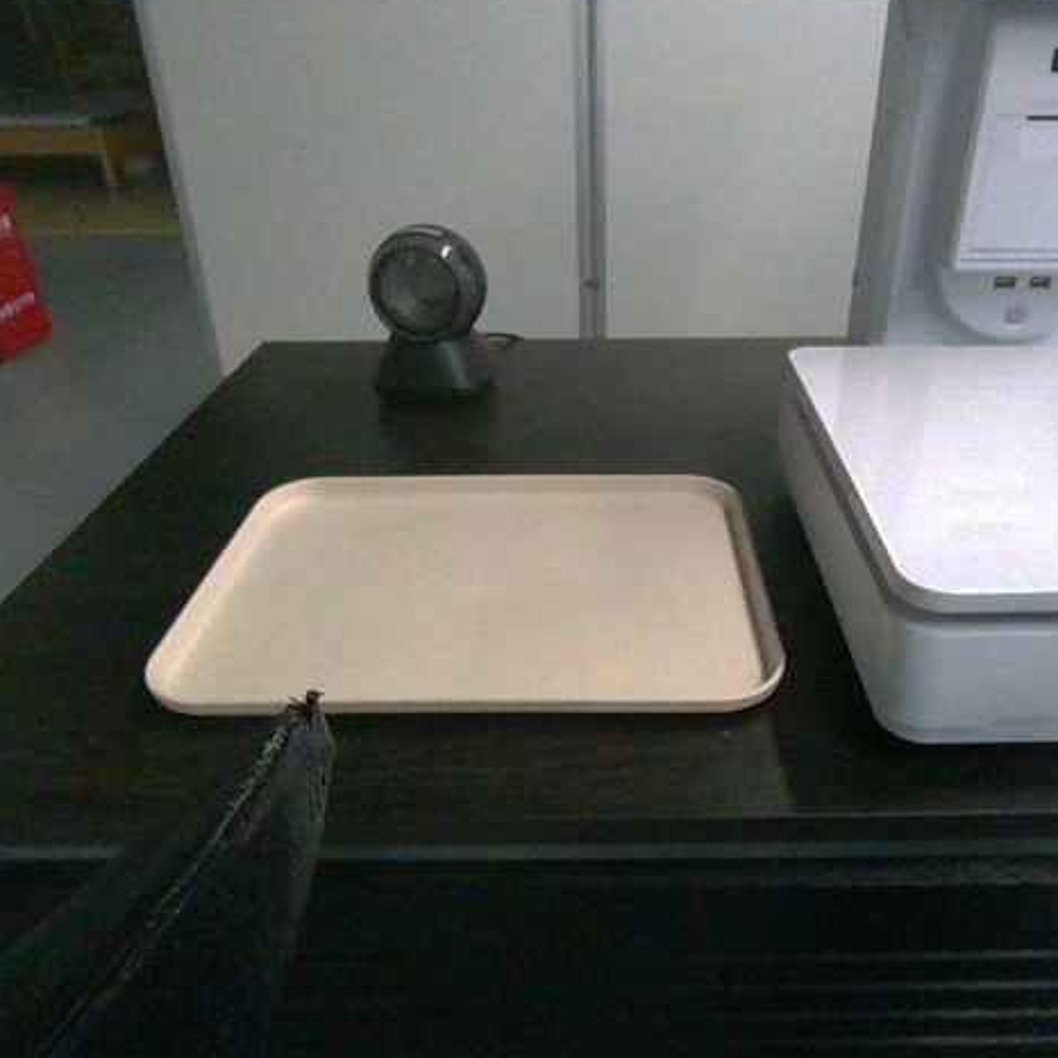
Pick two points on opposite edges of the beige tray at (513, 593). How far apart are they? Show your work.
Real span ≈ 30.1 cm
Edges: (193, 596), (763, 591)
Span in the image = √((763 - 193)² + (596 - 591)²) = 570 px
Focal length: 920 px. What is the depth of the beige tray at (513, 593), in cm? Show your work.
Distance from the camera = focal length × real span / span in the image = 920 × 30.1 / 570 = 48.6 cm
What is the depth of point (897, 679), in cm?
36.7
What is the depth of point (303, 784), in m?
0.093
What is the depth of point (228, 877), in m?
0.078
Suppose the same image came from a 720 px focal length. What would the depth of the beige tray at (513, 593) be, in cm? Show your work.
Distance from the camera = focal length × real span / span in the image = 720 × 30.1 / 570 = 38.0 cm
